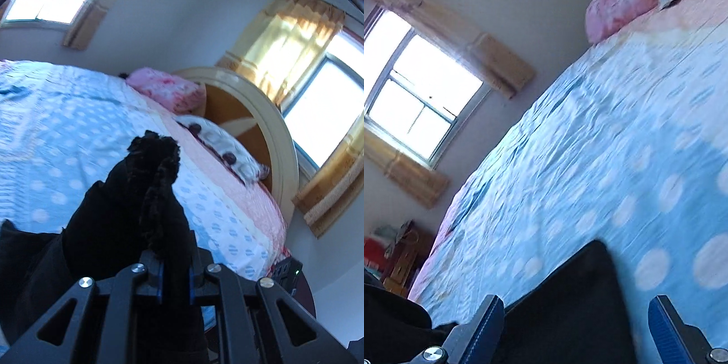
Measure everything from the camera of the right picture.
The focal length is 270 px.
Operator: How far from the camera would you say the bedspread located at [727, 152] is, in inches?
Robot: Around 6.2 inches.
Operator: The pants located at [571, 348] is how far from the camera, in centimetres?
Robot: 17.1 centimetres.
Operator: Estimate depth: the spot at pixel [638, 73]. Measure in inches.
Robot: Its depth is about 18.8 inches.
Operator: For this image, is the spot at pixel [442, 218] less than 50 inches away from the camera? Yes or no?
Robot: no
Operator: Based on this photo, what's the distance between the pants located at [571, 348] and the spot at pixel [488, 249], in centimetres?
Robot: Looks like 38.3 centimetres.
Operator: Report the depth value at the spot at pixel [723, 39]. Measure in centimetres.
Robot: Estimated at 27.7 centimetres.
